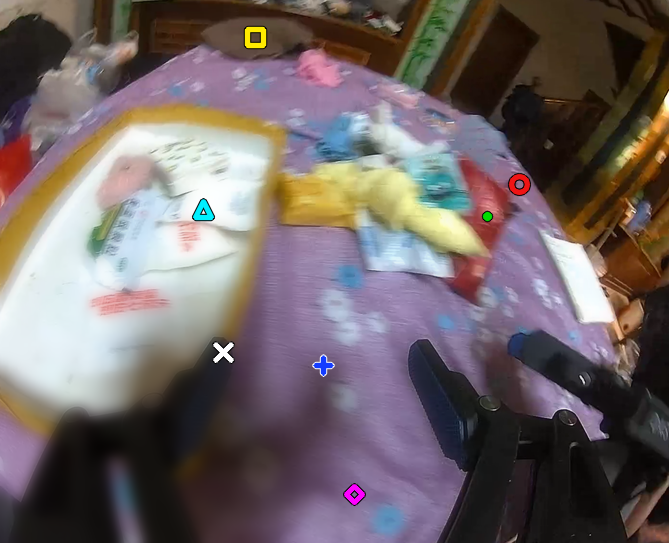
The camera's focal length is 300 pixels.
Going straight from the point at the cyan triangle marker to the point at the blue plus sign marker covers 14.6 cm.
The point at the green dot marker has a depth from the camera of 28.6 cm.
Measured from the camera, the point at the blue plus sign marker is 19.0 cm away.
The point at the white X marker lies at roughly 9.9 cm from the camera.
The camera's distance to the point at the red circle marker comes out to 57.5 cm.
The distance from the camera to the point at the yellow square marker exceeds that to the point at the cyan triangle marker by 25.8 cm.
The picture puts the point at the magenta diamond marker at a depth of 14.0 cm.
